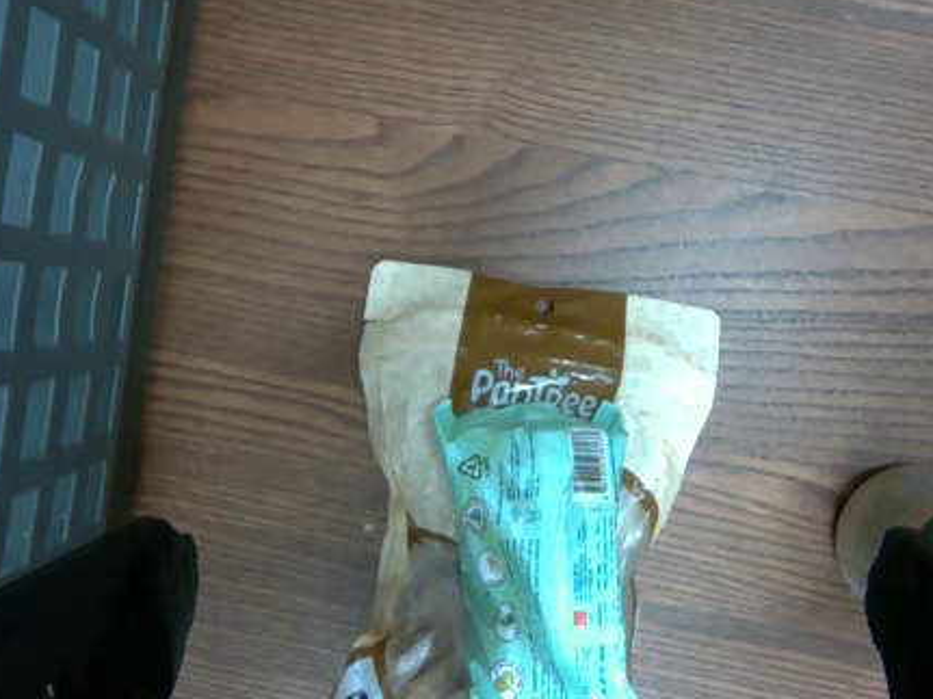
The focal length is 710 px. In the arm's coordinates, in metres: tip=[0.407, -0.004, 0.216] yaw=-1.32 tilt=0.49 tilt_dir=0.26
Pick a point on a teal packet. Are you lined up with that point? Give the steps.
Teal packet: pixel (533, 459)
Going straight down, the gripper lands at: (523, 414)
Offset right in the picture ~ 0.003 m
Offset up in the picture ~ -0.016 m
Picture right, in the arm's axes = (cos(yaw), sin(yaw)) = (cos(-1.32), sin(-1.32)) = (0.248, -0.969)
Picture up, in the arm's axes = (-sin(yaw), cos(yaw)) = (0.969, 0.248)
Move = offset right * picture right + offset up * picture up = 0.003 * (0.248, -0.969) + (-0.016) * (0.969, 0.248) = (-0.015, -0.007) m
Goal = tip + move = (0.407, -0.004) + (-0.015, -0.007) = (0.392, -0.011) m
Distance to move = sqrt((-0.015)**2 + (-0.007)**2) = 0.017 m
Lined up (within 0.02 m)? 0.017 < 0.02, so yes
